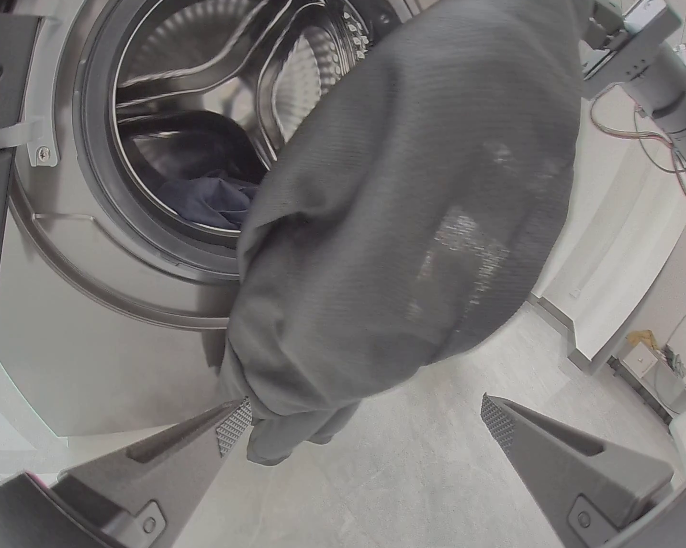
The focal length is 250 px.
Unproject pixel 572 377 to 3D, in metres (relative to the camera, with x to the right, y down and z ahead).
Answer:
(1.309, 0.598, 1.012)

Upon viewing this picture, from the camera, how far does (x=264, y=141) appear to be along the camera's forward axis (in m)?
0.43

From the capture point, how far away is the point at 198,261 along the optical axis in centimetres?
21.5

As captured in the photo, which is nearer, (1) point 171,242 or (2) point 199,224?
(1) point 171,242

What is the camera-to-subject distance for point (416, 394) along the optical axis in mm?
594

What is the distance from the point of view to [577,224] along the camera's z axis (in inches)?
62.46

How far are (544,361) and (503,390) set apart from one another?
1.951ft

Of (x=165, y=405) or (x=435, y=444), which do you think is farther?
(x=435, y=444)

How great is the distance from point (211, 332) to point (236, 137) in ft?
1.14

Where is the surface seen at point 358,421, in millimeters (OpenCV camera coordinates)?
(30, 312, 476)

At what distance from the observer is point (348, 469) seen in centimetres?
37.8

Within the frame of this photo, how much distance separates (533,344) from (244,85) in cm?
168.0

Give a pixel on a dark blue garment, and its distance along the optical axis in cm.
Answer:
(203, 197), 26.5 cm

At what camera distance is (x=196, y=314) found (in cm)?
24.2

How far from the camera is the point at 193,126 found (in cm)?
35.4

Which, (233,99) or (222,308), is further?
(233,99)

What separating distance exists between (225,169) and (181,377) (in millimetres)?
354

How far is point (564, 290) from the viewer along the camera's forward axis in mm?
1829
